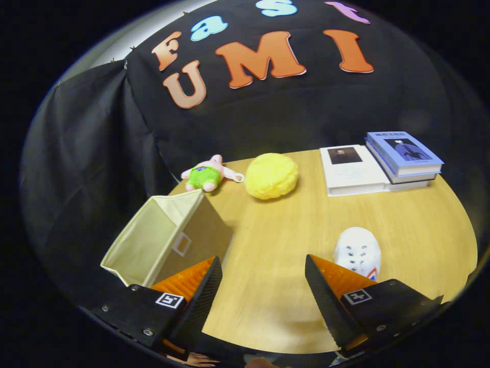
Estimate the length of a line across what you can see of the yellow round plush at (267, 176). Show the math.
Physical size ≈ 15.1 cm
Edge pixels: (245, 176), (297, 176)
Size in the image = 297 - 245 = 52 px
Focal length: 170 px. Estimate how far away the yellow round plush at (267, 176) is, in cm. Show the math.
Distance from the camera = focal length · physical size / size in the image = 170 · 15.1 / 52 = 49.4 cm
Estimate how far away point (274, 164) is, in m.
0.471
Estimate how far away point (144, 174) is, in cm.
97.1
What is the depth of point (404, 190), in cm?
35.5
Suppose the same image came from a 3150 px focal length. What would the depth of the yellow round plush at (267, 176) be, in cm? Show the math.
Distance from the camera = focal length · physical size / size in the image = 3150 · 15.1 / 52 = 914.7 cm
